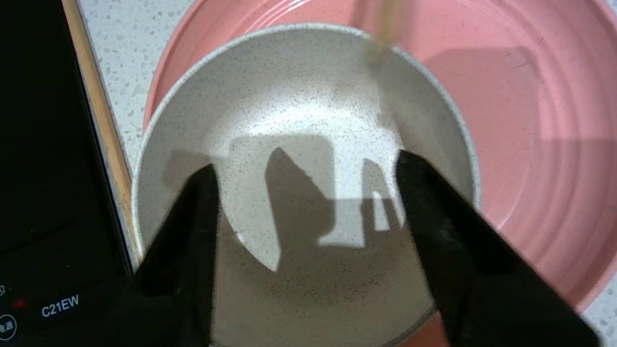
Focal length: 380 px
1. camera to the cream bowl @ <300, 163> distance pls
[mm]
176 millimetres
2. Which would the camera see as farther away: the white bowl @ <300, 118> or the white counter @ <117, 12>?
the white counter
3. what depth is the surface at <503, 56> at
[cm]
16.9 centimetres
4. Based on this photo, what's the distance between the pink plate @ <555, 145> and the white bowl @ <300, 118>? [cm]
10.6 centimetres
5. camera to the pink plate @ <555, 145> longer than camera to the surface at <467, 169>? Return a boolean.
true
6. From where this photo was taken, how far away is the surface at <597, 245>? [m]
0.136 metres
